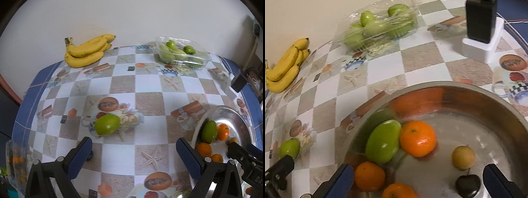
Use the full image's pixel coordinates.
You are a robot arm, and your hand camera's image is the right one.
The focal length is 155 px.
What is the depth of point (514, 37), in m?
0.22
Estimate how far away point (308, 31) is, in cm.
32.4
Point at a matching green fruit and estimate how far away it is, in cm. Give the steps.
Position in the image: (383, 142)
Opposite edges: (373, 162), (396, 120)
Size in the image = √((396 - 373)² + (162 - 120)²) = 48 px
Real size ≈ 5.5 cm
Distance from the camera = focal length × real size / size in the image = 155 × 5.5 / 48 = 17.8 cm
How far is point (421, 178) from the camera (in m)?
0.17
